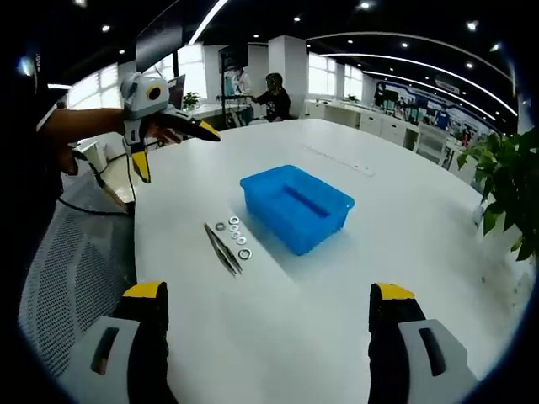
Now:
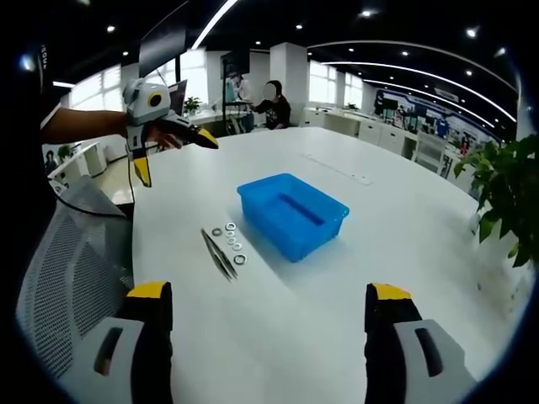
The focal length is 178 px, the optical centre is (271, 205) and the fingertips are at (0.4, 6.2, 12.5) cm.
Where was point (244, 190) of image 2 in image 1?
[247, 183]
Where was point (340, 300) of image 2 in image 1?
[346, 294]
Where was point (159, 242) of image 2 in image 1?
[161, 239]
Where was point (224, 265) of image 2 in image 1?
[229, 260]
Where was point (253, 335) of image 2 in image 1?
[258, 332]
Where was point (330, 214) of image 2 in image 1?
[335, 206]
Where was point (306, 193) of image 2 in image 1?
[310, 184]
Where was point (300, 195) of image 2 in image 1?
[304, 187]
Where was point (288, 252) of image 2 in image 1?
[293, 246]
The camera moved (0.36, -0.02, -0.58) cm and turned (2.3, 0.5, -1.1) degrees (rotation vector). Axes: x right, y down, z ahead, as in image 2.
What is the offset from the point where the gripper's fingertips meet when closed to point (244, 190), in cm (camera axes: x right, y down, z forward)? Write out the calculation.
Match in image 1: (247, 183)
Lens distortion: small
Without the rotation = (247, 183) rotated by (-2.3, -0.5, 1.1) degrees = (246, 190)
Parallax in x = 246 - 244 = 2 px, too small to triangulate
Depth by eye ≈ 32.8 cm
Right of the camera = (x - centre x) * depth / focal length = (244 - 271) * 32.8 / 178 = -5.0 cm
Down from the camera = (y - centre y) * depth / focal length = (190 - 205) * 32.8 / 178 = -2.8 cm
From the fingertips = (right, down, depth) - fingertips = (-5.0, -2.8, 32.8) - (0.4, 6.2, 12.5) = (-5.4, -9.0, 20.3) cm
Is that point where the fingertips would close? no
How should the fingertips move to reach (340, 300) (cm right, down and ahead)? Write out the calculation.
Match in image 1: (346, 294)
Lens distortion: too large to triangulate
Depth by eye ≈ 19.4 cm
Right of the camera ≈ 8.9 cm
Down from the camera ≈ 12.2 cm
From the fingertips = (right, down, depth) - fingertips = (8.9, 12.2, 19.4) - (0.4, 6.2, 12.5) = (8.5, 6.0, 6.9) cm
Is that point where the fingertips would close? no
